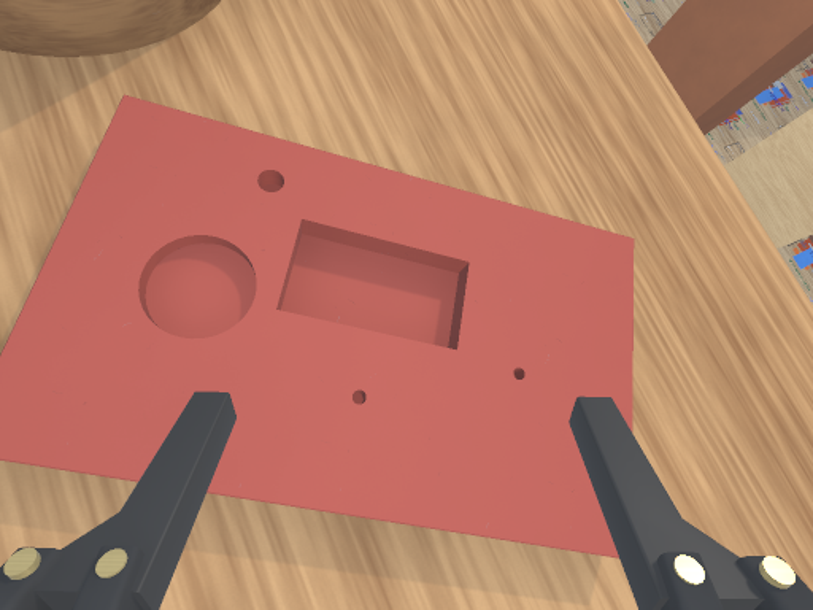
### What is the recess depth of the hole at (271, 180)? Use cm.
1.0

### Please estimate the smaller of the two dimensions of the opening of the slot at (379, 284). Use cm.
3.6

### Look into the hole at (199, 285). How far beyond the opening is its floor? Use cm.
0.7

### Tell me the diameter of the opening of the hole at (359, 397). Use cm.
0.5

